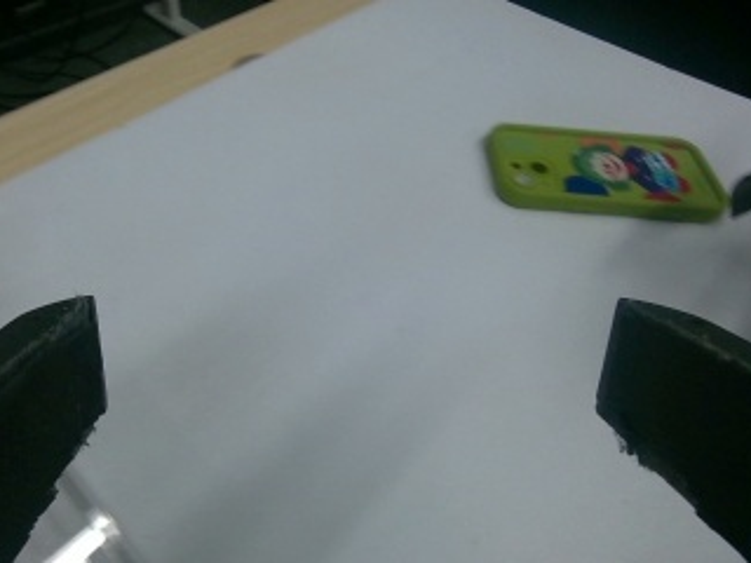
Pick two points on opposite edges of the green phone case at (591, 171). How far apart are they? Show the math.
Physical span ≈ 15.2 cm
Opposite edges: (492, 163), (718, 183)
Span in the image = √((718 - 492)² + (183 - 163)²) = 227 px
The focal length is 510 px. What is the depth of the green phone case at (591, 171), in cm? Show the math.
Distance from the camera = focal length · physical span / span in the image = 510 · 15.2 / 227 = 34.1 cm
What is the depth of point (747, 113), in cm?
40.9
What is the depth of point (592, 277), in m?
0.301
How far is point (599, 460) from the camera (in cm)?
23.6
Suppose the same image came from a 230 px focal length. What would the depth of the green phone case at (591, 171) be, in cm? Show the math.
Distance from the camera = focal length · physical span / span in the image = 230 · 15.2 / 227 = 15.4 cm
